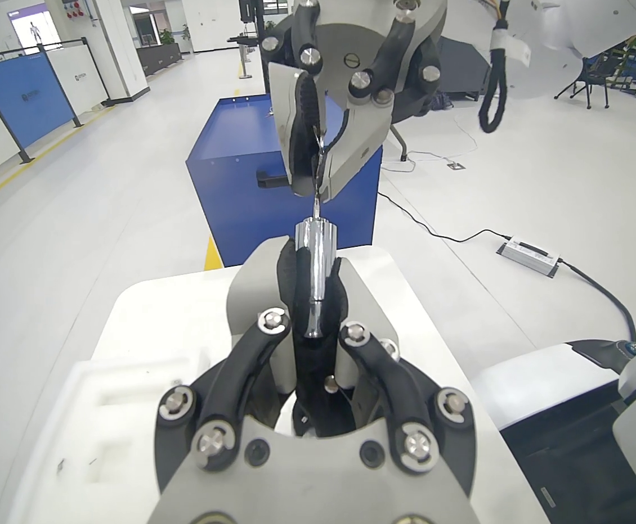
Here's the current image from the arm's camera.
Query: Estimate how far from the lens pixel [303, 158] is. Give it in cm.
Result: 12.3 centimetres
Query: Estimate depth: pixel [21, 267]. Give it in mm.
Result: 1563 millimetres
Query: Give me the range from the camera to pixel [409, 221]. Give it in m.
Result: 1.823 metres
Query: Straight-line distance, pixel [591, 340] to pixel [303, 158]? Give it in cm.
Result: 103.5 centimetres
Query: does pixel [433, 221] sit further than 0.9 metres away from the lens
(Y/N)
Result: Y
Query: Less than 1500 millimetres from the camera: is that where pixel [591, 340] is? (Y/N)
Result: Y
